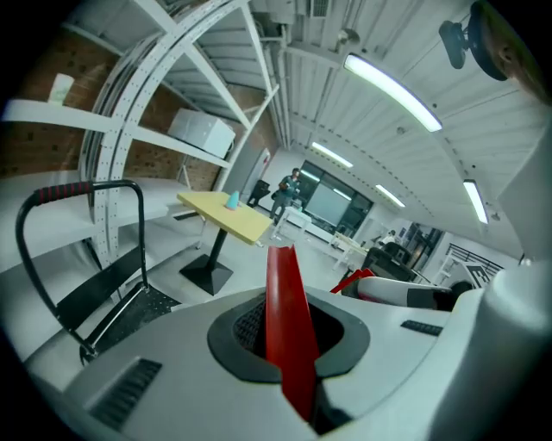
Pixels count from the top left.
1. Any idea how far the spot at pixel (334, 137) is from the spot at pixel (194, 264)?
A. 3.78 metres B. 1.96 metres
A
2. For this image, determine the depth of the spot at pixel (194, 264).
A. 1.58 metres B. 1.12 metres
B
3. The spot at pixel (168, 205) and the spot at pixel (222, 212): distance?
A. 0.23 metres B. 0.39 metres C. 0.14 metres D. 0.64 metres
B
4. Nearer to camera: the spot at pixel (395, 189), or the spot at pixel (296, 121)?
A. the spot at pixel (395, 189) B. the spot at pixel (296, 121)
B
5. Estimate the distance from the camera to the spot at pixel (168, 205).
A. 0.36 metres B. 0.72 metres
B
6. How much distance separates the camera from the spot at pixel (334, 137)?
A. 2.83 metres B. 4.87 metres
A
